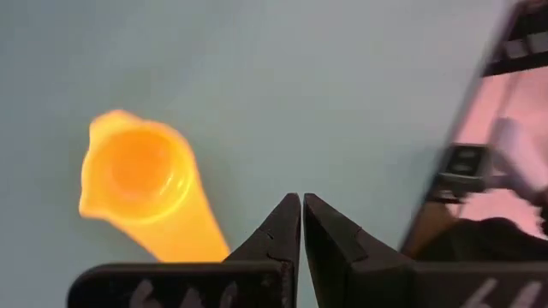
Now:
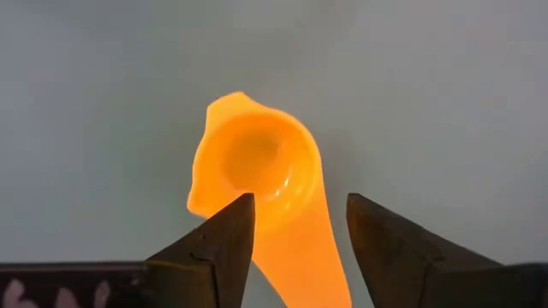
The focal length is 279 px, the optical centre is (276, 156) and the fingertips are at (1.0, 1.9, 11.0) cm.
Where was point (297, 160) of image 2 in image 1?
[175, 164]
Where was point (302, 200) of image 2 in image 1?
[182, 195]
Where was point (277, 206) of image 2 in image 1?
[163, 201]
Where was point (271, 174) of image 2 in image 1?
[156, 178]
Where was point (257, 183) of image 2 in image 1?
[145, 187]
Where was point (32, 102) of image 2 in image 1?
out of view
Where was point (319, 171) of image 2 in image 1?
[193, 170]
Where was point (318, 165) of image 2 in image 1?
[191, 166]
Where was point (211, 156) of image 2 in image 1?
[98, 167]
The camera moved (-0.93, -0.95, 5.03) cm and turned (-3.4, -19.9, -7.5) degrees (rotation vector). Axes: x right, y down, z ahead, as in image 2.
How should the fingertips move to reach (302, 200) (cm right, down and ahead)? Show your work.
Same point in image 1: (182, 195)
Lens distortion: small
Corrected for the turn = (182, 195) rotated by (3.4, 19.9, 7.5) degrees = (279, 171)
Shift in y = 171 - 200 = -29 px
Pixels from centre = 171 - 156 = 15 px
Depth = (focal length * move down - pixels from centre * move ahead) / shift = (279 * (-0.95) - 15 * 5.03) / (-29) = (-265.05 - 75.45) / (-29) = -340.5 / (-29) = 11.7 cm
Right of the camera = (x - centre x) * depth / focal length = (302 - 276) * 11.7 / 279 = 1.1 cm
Down from the camera = (y - centre y) * depth / focal length = (200 - 156) * 11.7 / 279 = 1.8 cm
Offset = (right, down, depth) - fingertips = (1.1, 1.8, 11.7) - (1.0, 1.9, 11.0) = (0.1, -0.1, 0.7) cm
Between the fingers? maybe
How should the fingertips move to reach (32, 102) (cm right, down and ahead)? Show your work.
Same point in image 1: out of view, so can't triangulate
Depth ≈ 11.3 cm
Right of the camera ≈ -10.1 cm
Down from the camera ≈ -2.3 cm
Offset = (right, down, depth) - fingertips = (-10.1, -2.3, 11.3) - (1.0, 1.9, 11.0) = (-11.1, -4.2, 0.3) cm
Between the fingers? no
